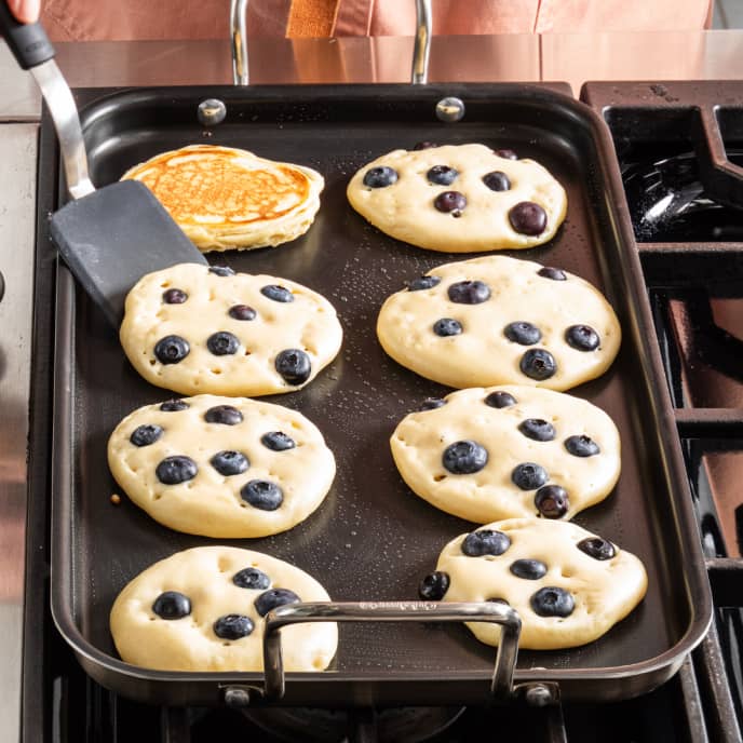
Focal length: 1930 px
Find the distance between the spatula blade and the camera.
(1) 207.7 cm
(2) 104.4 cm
2
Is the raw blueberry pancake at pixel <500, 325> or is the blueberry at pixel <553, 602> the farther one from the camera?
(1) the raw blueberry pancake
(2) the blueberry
1
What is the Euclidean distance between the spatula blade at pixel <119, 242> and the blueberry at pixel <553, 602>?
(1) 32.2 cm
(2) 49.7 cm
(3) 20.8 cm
1
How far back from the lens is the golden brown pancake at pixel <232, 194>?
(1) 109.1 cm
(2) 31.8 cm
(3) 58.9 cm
1
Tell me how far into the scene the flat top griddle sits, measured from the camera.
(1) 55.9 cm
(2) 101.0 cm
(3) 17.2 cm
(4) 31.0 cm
2
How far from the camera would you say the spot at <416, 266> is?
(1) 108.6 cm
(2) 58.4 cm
1
